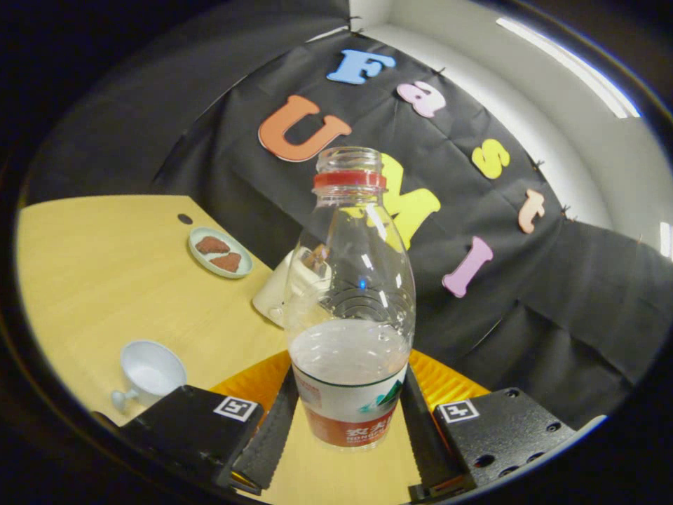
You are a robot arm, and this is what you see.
How far back from the lens is the orange ribbed coaster seen at (x=442, y=383)?
around 3.3 inches
How far back from the lens is the bottle seen at (x=351, y=308)?
around 3.4 inches
How far back from the lens is the pale green plate seen at (x=219, y=252)?
around 22.8 inches
How far back from the lens is the point at (x=397, y=172)?
around 32.2 inches
How far back from the lens is the point at (x=337, y=196)?
around 3.7 inches
